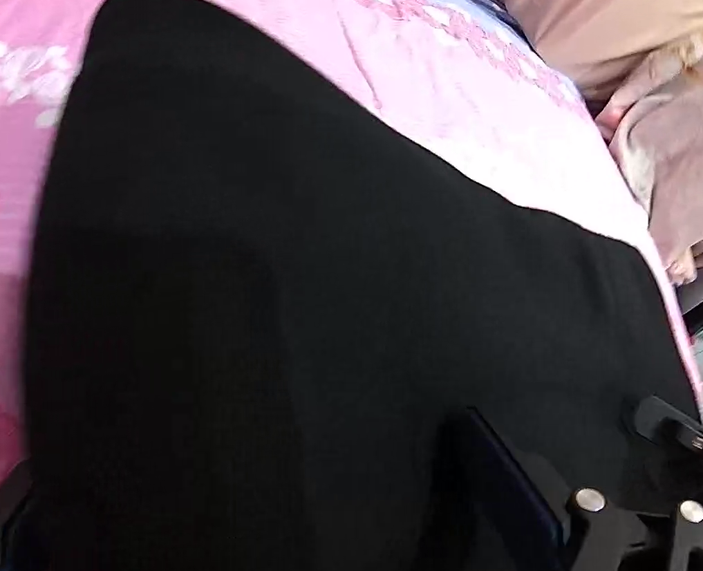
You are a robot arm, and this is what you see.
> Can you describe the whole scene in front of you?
A large piece of black fabric is spread over a pink surface with a floral pattern. Parts of a black gripper show along the bottom edge, and some pale, crumpled fabric is in the upper right corner.
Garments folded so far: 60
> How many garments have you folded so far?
I have folded 60 garments so far.
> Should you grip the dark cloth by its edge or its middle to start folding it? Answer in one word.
Edge
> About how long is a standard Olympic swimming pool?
50 metres
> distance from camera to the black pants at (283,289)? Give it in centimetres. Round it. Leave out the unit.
12
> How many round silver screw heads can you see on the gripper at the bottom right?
I can see two round silver screw heads there.
